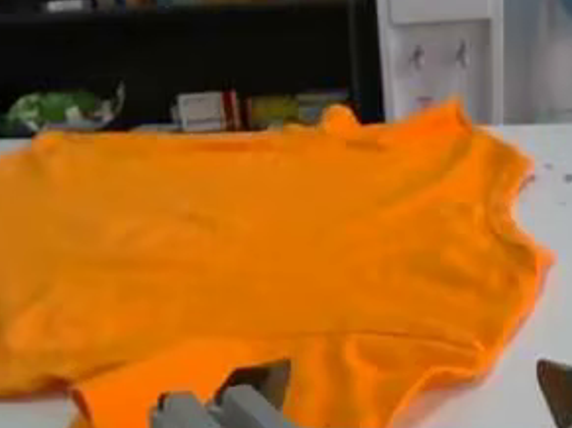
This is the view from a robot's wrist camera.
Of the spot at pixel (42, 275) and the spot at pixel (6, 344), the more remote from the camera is the spot at pixel (42, 275).
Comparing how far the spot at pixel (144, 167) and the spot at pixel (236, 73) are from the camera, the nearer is the spot at pixel (144, 167).
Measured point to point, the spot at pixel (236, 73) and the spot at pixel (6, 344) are 1744mm apart.
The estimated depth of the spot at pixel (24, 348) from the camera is 372mm.
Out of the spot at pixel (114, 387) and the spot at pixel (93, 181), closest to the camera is the spot at pixel (114, 387).
